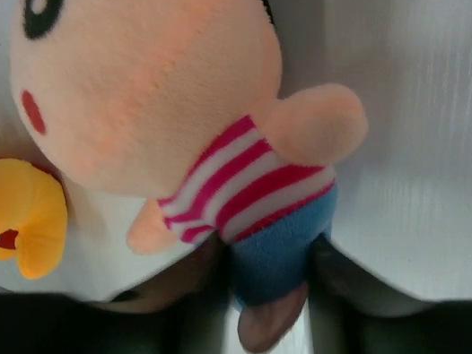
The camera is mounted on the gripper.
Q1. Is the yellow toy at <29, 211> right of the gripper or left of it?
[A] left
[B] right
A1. [A]

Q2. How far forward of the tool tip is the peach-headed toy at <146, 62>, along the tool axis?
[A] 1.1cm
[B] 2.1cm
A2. [A]

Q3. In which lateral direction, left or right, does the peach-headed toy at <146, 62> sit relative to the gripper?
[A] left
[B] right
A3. [A]

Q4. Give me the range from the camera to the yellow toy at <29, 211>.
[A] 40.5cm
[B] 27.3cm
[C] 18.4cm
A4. [B]

